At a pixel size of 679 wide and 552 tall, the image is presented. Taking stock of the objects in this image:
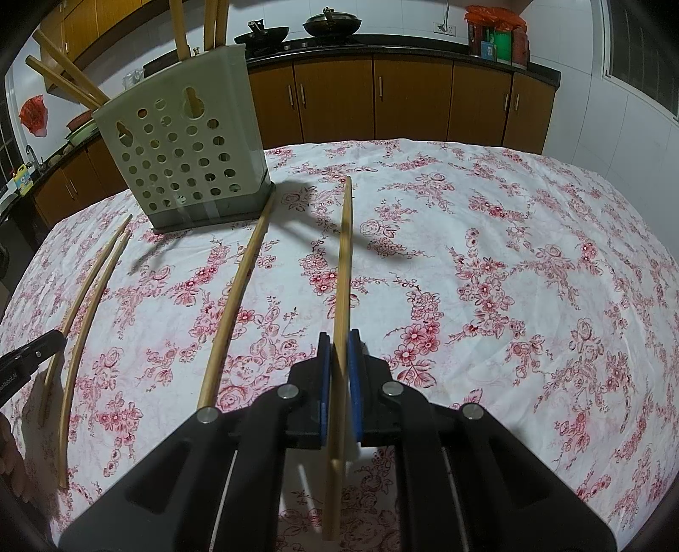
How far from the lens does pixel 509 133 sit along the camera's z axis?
3.745 ft

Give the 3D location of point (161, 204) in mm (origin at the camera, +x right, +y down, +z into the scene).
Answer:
(-162, -66, 192)

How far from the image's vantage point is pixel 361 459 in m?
0.094

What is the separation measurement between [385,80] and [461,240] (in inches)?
48.90

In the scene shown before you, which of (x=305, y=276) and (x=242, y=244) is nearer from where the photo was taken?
(x=305, y=276)

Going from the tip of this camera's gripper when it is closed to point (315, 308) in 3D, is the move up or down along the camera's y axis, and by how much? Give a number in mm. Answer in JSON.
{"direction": "up", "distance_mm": 19}

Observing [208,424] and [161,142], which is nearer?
[208,424]

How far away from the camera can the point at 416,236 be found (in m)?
0.184

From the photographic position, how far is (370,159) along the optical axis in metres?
0.270

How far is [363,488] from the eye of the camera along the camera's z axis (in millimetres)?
85

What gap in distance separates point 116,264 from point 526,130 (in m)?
1.880

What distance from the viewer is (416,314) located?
14.0 cm

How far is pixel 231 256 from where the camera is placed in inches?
7.18

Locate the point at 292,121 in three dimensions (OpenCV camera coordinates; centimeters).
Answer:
(-23.4, -79.8, 115.2)

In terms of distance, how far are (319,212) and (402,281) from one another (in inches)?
3.68

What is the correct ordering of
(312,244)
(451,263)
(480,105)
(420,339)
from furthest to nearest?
(480,105) → (312,244) → (451,263) → (420,339)

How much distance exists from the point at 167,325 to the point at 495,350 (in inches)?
7.94

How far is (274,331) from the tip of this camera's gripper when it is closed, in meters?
0.039

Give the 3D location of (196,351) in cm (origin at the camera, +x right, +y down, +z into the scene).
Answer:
(-8.3, 4.4, 13.3)

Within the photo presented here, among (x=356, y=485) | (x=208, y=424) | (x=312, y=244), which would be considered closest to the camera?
(x=208, y=424)

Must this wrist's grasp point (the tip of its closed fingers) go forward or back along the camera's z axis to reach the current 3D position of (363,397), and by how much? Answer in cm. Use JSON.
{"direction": "back", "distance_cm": 5.0}

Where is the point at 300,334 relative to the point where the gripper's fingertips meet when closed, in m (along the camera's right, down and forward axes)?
(-0.021, -0.006, 0.009)

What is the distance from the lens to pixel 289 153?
0.958 feet

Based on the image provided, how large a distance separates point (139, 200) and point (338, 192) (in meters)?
0.192

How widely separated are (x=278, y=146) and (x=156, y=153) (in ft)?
4.174

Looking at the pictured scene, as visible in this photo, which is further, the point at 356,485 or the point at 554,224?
the point at 554,224

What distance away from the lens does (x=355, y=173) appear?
24.9cm
